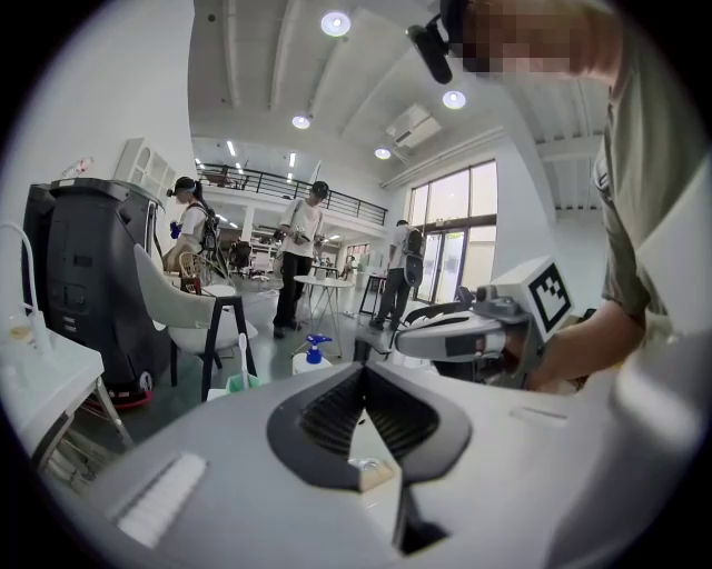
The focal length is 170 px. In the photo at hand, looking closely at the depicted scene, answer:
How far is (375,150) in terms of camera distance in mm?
4866

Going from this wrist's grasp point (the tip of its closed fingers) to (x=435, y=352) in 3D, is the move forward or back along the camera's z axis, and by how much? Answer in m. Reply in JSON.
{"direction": "forward", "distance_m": 0.025}

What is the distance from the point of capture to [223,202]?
4310 mm

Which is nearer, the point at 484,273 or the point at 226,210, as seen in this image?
the point at 484,273

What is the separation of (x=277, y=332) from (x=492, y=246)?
490.6cm

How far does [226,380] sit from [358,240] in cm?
640.6

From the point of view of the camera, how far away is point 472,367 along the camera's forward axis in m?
0.164

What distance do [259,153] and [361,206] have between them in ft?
13.722

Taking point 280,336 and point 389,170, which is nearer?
point 280,336

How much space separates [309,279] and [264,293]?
2.413 meters

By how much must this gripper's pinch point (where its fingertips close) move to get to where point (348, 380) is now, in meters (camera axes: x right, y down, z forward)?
(-0.013, 0.002, -0.024)

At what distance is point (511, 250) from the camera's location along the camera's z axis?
278.9cm

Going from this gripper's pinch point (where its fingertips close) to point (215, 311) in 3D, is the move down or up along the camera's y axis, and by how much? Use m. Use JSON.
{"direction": "down", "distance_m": 0.053}

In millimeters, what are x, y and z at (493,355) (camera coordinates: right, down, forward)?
(131, 71, 129)

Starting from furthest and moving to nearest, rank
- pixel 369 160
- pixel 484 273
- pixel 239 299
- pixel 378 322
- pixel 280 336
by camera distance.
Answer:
1. pixel 369 160
2. pixel 484 273
3. pixel 378 322
4. pixel 280 336
5. pixel 239 299

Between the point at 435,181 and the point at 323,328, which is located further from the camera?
the point at 435,181

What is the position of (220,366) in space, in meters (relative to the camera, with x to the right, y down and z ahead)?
(-0.953, 0.588, 0.899)

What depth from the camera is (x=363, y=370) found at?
100 mm

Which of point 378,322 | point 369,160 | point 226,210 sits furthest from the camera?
point 369,160

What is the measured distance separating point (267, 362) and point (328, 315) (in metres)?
1.538

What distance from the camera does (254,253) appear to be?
4818 mm

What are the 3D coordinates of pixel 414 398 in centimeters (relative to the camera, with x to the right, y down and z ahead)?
(2.4, 5.1, 6.2)

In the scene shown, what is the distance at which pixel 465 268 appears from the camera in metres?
4.223

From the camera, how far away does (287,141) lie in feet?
14.273

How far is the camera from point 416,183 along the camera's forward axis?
5.346 metres

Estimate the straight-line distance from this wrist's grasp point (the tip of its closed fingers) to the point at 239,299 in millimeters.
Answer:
668

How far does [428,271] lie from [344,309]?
3.427 metres
